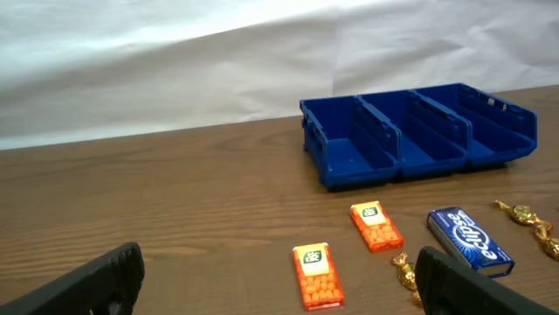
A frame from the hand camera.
How would the fingertips need to move, in centimeters along the camera axes x forward, y right, z up, to reach the gold candy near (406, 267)? Give x, y, z.

(17.9, 13.0, -7.1)

